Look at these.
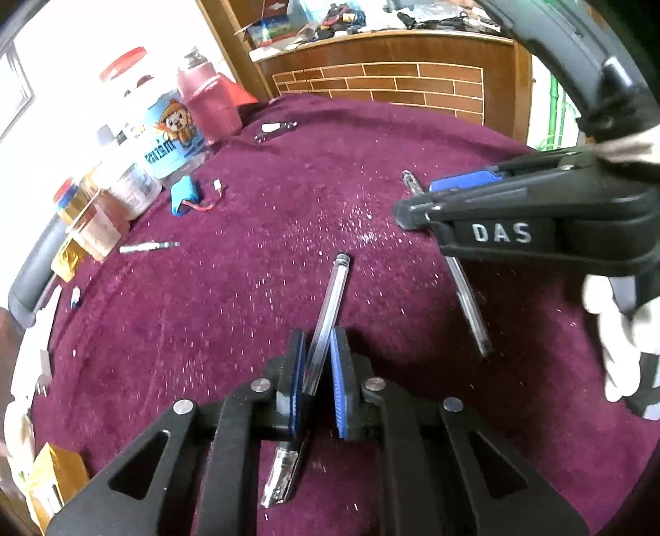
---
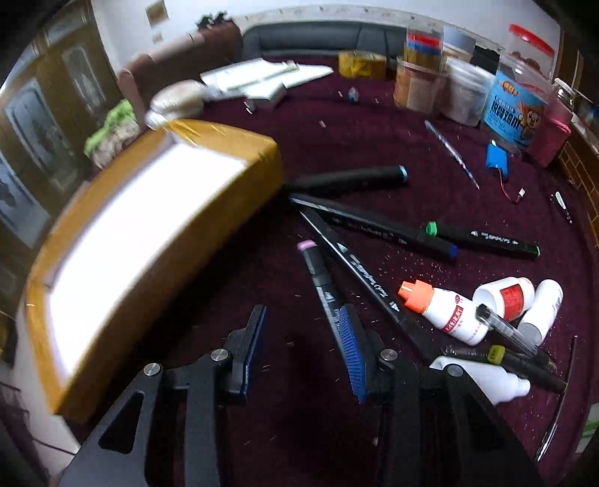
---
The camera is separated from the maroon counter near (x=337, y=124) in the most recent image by 23 centimeters.
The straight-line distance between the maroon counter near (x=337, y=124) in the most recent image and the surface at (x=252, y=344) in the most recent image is 24 centimeters.
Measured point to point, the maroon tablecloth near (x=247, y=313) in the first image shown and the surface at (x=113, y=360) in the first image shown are 15 centimeters apart.
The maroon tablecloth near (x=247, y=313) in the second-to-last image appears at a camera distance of 15 centimeters.
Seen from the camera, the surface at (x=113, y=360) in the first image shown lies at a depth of 17 centimeters.
